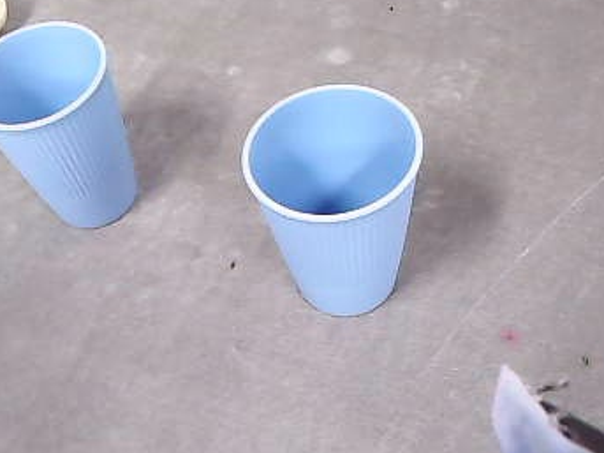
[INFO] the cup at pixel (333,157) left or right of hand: right
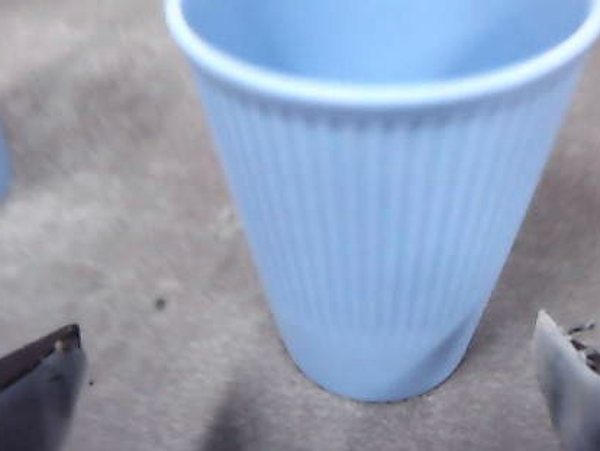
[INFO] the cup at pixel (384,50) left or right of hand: right
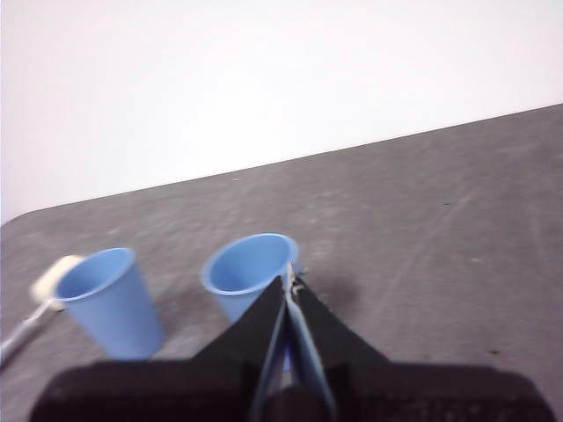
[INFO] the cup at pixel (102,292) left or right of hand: left
